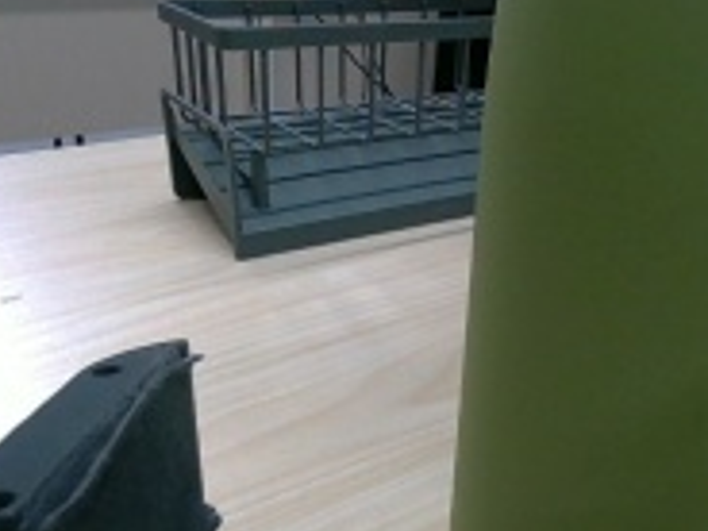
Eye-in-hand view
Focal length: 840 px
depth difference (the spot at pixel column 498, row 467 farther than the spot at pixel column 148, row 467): 0.05 metres
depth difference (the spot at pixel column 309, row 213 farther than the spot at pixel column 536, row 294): 0.30 metres
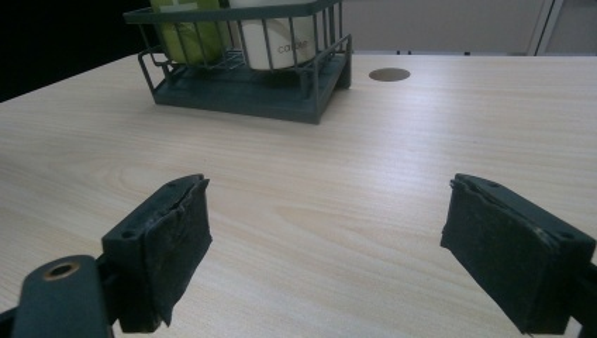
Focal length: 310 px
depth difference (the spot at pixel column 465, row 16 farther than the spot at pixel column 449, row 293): 1.16 metres
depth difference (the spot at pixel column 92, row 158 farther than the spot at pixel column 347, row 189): 0.08 metres
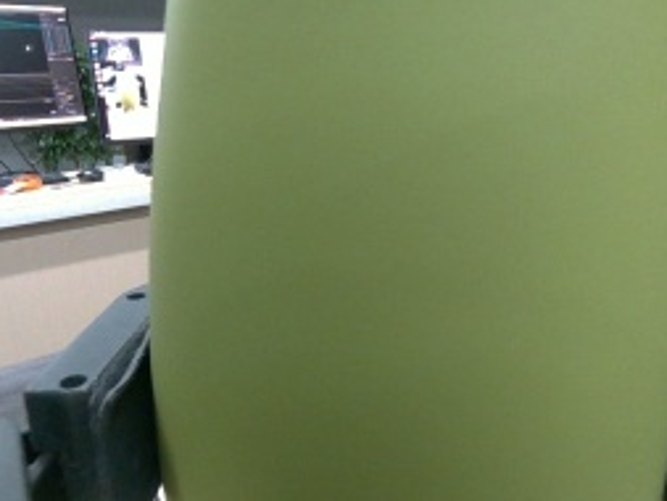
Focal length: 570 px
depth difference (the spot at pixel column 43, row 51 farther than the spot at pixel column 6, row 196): 0.26 metres
